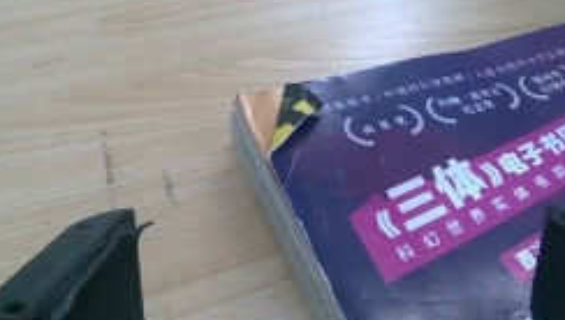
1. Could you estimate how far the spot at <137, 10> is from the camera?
~26.8 centimeters
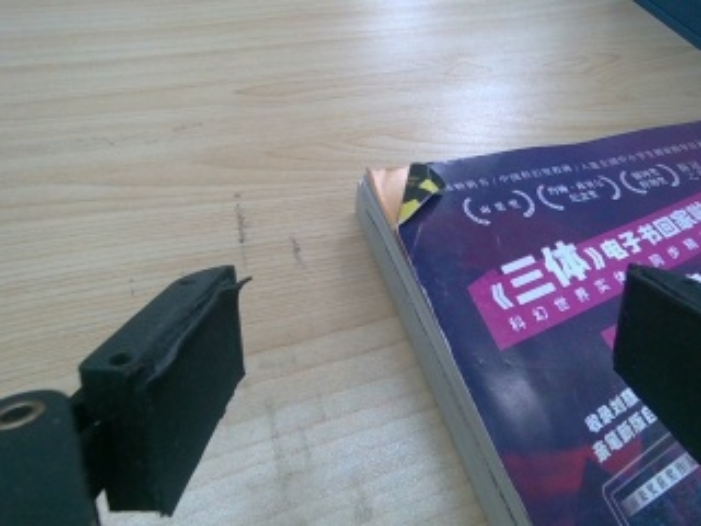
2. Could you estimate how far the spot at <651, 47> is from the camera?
~32.2 centimeters
